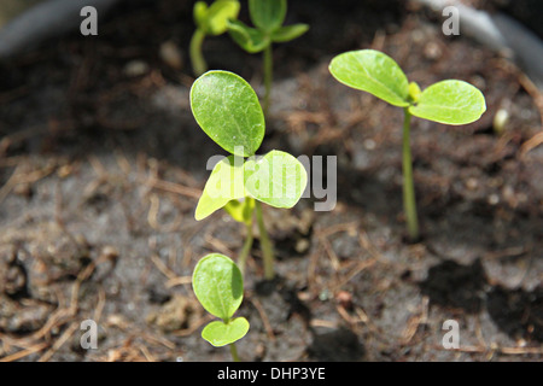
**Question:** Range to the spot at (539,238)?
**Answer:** 11.5 inches

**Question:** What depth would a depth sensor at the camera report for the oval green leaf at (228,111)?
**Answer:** 9.2 inches

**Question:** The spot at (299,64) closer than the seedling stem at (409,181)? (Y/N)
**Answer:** N

